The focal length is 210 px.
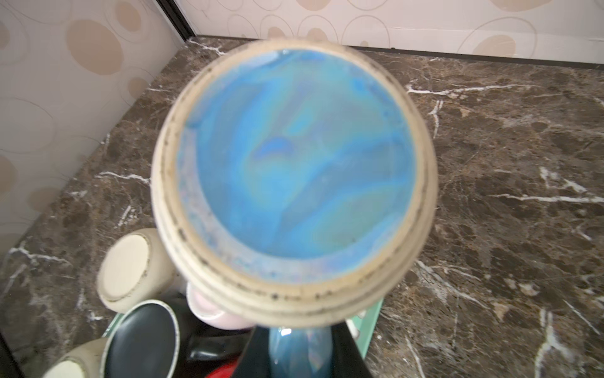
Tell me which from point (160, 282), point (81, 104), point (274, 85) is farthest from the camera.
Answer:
point (81, 104)

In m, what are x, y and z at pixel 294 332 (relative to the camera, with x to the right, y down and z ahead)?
(-0.002, 0.039, 0.061)

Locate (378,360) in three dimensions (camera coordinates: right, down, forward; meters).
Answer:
(0.082, 0.169, 0.222)

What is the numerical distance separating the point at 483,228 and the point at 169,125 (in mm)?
320

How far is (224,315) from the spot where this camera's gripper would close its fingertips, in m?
0.115

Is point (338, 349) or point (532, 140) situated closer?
point (338, 349)

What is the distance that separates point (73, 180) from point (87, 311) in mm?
300

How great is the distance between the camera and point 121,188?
0.425 meters

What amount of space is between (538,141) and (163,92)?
0.720m

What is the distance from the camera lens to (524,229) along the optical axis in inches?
9.37

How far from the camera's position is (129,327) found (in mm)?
195

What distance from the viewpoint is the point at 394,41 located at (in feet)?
1.376

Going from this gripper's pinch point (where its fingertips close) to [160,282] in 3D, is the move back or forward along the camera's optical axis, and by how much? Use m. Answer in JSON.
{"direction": "forward", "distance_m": 0.129}

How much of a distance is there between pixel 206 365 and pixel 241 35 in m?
0.661

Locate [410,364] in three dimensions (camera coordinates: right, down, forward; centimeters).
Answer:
(11.2, 16.8, 21.5)

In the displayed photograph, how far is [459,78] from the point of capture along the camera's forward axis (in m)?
0.339

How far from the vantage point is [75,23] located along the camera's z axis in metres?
0.461

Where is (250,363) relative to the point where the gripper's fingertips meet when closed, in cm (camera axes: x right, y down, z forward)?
(-1.4, -0.7, -3.9)

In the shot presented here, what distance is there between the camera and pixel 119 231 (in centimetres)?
38.0

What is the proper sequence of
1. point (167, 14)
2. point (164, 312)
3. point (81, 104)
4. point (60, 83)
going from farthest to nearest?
point (167, 14) → point (81, 104) → point (60, 83) → point (164, 312)

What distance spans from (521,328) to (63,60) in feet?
2.851

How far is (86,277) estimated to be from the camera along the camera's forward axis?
35.6 centimetres

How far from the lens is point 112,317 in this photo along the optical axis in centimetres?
31.5

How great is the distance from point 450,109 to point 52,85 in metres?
0.784

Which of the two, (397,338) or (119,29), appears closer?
(397,338)

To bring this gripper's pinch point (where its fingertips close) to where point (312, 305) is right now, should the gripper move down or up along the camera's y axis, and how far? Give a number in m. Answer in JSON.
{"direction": "up", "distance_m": 0.026}
